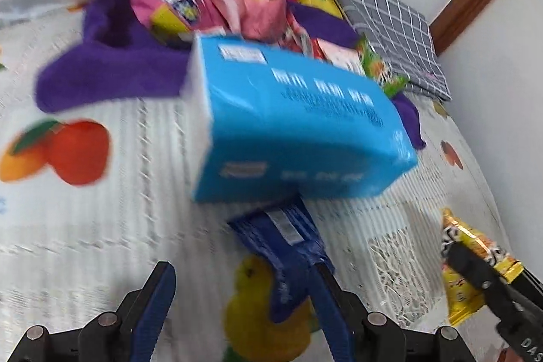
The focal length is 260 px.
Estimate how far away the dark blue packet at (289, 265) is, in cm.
14.3
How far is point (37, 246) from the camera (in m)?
0.11
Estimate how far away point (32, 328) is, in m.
0.06
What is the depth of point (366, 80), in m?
0.18
